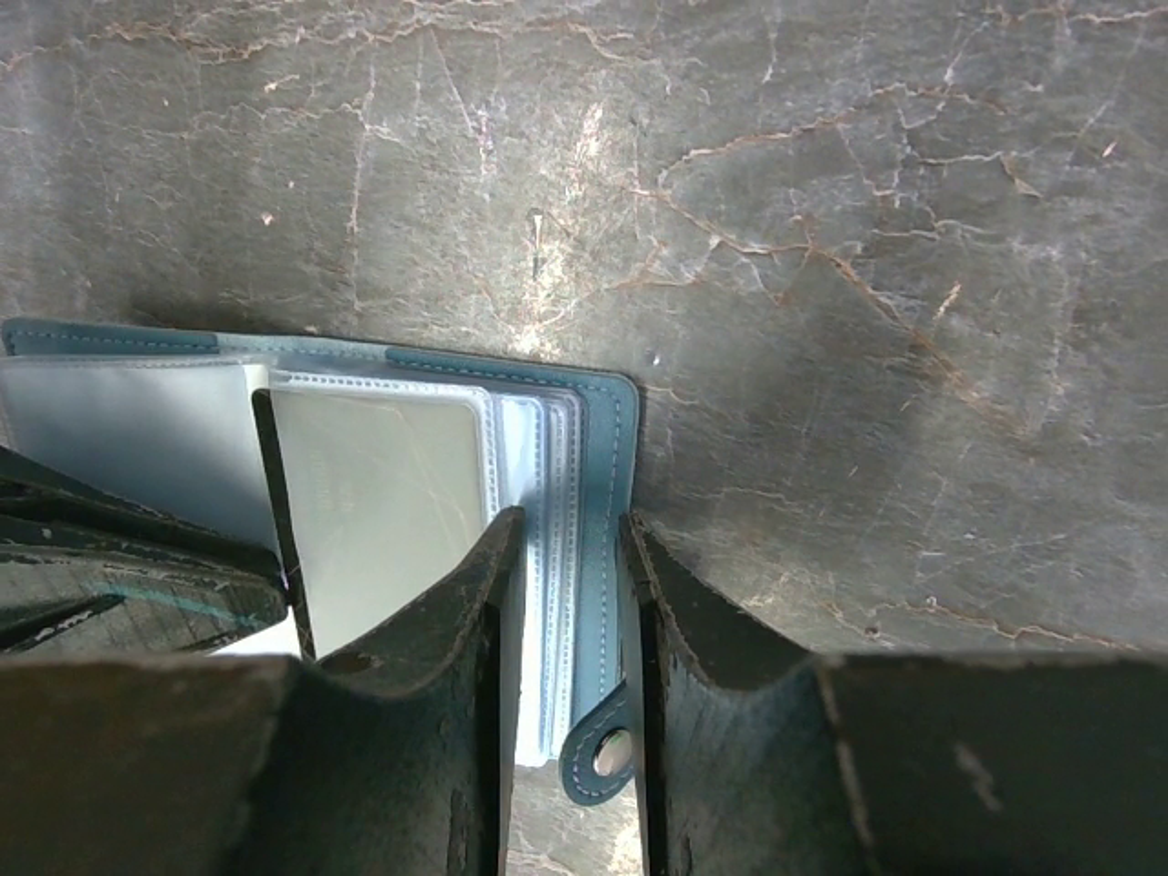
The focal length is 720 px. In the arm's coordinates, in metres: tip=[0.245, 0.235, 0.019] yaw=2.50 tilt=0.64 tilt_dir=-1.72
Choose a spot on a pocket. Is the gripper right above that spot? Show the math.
Pocket: pixel (375, 504)
Spot straight below the gripper: (574, 520)
Error right in the picture ≈ -0.046 m
Error up in the picture ≈ -0.001 m
Picture right, in the arm's axes = (cos(yaw), sin(yaw)) = (cos(2.50), sin(2.50)) = (-0.801, 0.598)
Picture up, in the arm's axes = (-sin(yaw), cos(yaw)) = (-0.598, -0.801)
Move = error right · picture right + error up · picture up = -0.046 · (-0.801, 0.598) + (-0.001) · (-0.598, -0.801) = (0.037, -0.027) m
Goal = tip + move = (0.245, 0.235) + (0.037, -0.027) = (0.282, 0.208) m
Distance to move = √(0.037² + (-0.027)²) = 0.046 m
Lined up (within 0.02 m)? 0.046 ≥ 0.02, so no
